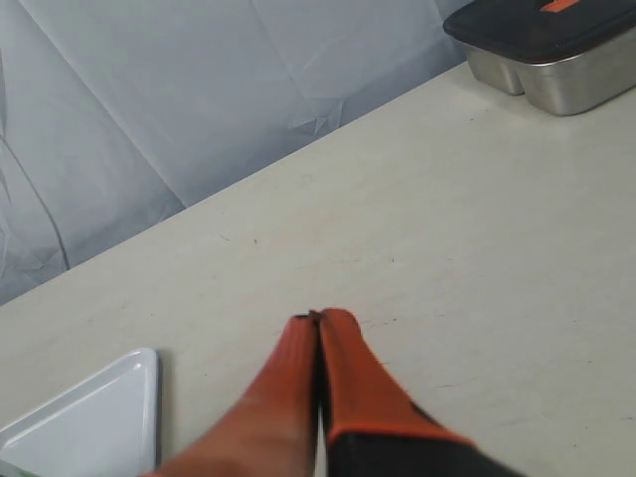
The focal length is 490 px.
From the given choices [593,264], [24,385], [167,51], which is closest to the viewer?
[593,264]

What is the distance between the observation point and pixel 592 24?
43.1 centimetres

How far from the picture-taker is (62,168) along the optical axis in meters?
0.696

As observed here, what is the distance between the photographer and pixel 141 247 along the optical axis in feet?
2.153

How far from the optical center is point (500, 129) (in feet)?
1.629

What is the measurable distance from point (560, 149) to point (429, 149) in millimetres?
132

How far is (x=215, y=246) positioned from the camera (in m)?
0.570

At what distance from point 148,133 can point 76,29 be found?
6.02 inches

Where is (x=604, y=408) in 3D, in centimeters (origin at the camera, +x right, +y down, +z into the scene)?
(14.8, 9.7, 25.4)

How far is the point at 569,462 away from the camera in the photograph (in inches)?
9.53

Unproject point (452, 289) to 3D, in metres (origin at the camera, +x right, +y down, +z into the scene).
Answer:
(0.099, 0.052, 0.360)

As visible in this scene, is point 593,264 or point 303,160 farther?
point 303,160

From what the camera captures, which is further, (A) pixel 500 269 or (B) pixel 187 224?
(B) pixel 187 224

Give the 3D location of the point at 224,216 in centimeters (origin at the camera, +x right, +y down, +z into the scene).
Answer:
(-11.8, -0.4, 62.1)

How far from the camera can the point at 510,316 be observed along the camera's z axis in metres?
0.321

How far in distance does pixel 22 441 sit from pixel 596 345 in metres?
0.476

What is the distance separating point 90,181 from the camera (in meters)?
0.714

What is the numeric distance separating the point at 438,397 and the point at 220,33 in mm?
526

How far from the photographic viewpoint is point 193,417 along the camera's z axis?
377 mm

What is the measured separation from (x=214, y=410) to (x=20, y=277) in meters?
0.561

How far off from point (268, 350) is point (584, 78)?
1.185 feet

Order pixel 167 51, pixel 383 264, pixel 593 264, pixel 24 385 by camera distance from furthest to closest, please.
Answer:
pixel 167 51, pixel 24 385, pixel 383 264, pixel 593 264

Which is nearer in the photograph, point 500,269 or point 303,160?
point 500,269
